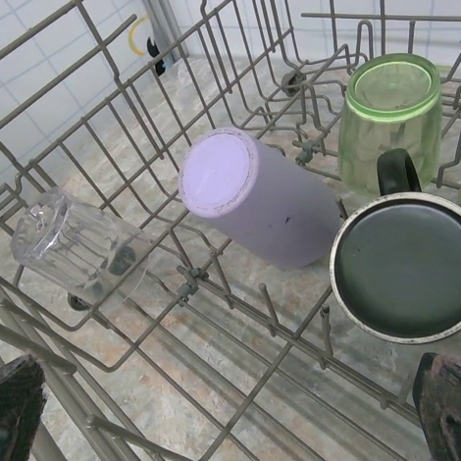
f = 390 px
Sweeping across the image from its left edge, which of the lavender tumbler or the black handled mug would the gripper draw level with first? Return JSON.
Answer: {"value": "the lavender tumbler"}
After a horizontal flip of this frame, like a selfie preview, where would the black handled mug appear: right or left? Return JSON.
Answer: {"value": "left"}
